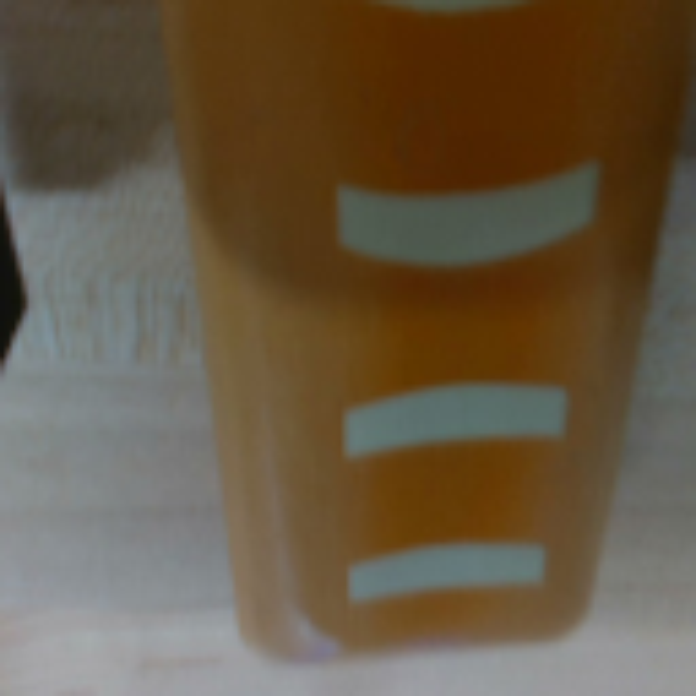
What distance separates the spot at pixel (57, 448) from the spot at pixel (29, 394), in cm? 0.7 cm
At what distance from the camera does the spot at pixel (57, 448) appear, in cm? 9.1 cm
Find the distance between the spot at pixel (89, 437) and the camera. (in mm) 90 mm
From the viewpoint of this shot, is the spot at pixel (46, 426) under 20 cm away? yes
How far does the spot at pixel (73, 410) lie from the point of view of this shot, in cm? 8.8 cm
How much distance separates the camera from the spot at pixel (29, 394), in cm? 8.6 cm
